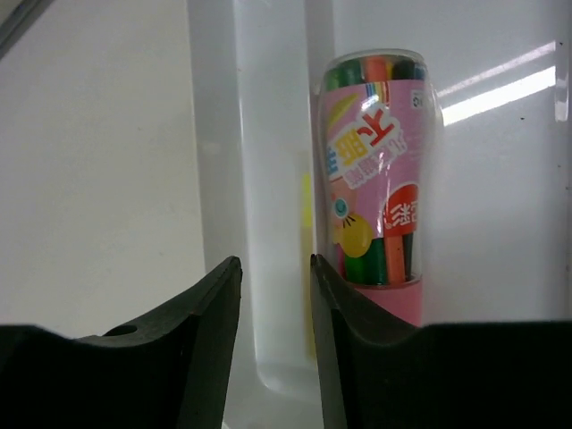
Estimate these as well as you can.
<question>Determine whether the tray divider seen at 269,179 is positioned farther from the camera than the point at 121,281.
[A] No [B] Yes</question>
<answer>[A] No</answer>
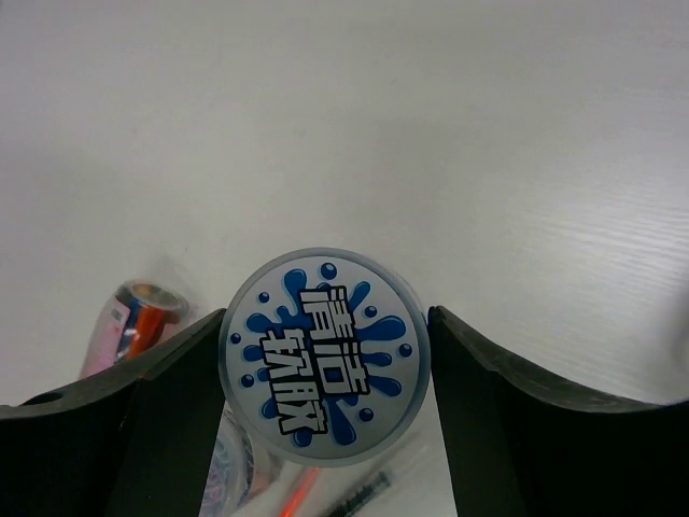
<question>Determine whether the point at 411,152 is positioned farther from the camera than the round jar seen at 325,355.
[A] Yes [B] No</question>
<answer>[A] Yes</answer>
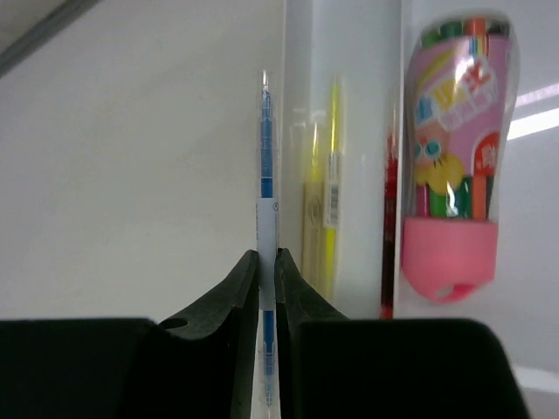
<question>Determine whether the blue pen seen at 266,188 is positioned farther from the camera than the yellow pen seen at 329,192.
[A] No [B] Yes</question>
<answer>[A] No</answer>
